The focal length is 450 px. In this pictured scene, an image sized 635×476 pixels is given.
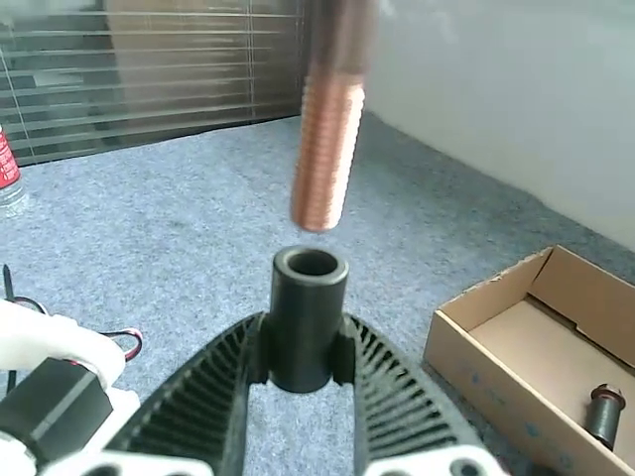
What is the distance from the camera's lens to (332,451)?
0.281 meters

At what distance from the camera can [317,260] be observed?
0.382ft

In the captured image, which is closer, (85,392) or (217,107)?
(85,392)

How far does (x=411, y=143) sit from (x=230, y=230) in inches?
13.76

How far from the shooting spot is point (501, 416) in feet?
0.947

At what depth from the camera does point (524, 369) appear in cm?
33.9

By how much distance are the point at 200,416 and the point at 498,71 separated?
583mm

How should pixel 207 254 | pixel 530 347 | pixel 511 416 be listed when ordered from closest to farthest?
pixel 511 416
pixel 530 347
pixel 207 254

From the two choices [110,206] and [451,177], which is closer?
[110,206]

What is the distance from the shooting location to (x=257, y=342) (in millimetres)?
110

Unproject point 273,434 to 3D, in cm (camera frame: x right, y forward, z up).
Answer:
(-3.6, 28.8, -12.6)

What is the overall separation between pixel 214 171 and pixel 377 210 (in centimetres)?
22.2

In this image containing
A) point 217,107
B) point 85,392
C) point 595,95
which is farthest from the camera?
point 217,107

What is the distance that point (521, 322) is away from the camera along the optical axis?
0.380 metres

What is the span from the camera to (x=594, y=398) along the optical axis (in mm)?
308

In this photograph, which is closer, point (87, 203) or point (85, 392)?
point (85, 392)

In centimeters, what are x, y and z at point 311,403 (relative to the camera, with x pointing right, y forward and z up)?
(-1.2, 30.8, -11.3)

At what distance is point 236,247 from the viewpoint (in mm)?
451

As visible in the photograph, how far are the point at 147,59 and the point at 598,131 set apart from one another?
0.579 meters

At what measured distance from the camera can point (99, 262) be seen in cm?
42.2

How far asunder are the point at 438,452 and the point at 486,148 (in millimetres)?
587

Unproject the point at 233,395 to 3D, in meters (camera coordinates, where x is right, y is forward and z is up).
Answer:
(-0.020, 0.093, -0.032)

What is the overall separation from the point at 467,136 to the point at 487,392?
424mm
